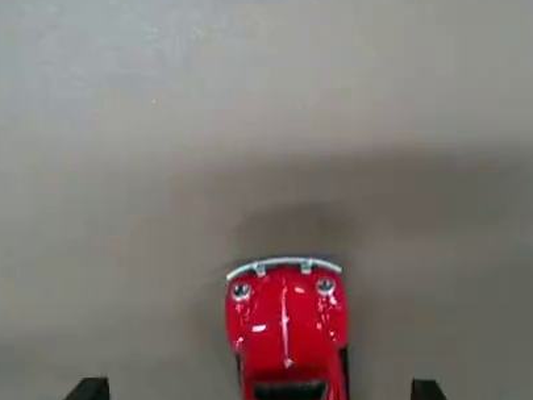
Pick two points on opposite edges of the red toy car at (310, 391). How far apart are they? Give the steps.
Physical size ≈ 3.8 cm
Edges: (242, 395), (348, 389)
Size in the image = sqrt((348 - 242)^2 + (395 - 389)^2) = 106 px
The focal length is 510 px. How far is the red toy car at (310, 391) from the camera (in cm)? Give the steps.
Depth = focal length * physical size / size in the image = 510 * 3.8 / 106 = 18.3 cm
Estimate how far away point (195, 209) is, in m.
0.198
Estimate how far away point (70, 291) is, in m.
0.207
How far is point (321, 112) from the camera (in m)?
0.189
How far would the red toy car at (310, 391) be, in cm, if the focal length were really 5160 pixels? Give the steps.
Depth = focal length * physical size / size in the image = 5160 * 3.8 / 106 = 185.0 cm
